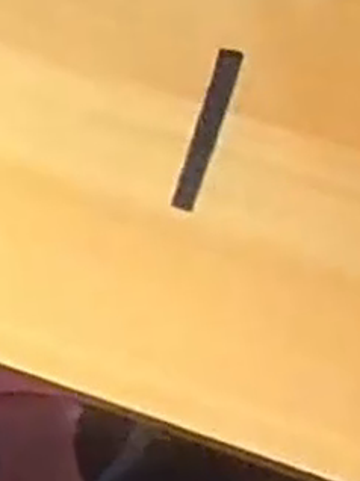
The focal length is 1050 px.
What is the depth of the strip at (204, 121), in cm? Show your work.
Opposite edges: (232, 50), (181, 211)
Physical size ≈ 6.4 cm
Size in the image = √((232 − 181)² + (211 − 50)²) = 169 px
Depth = focal length × physical size / size in the image = 1050 × 6.4 / 169 = 39.8 cm
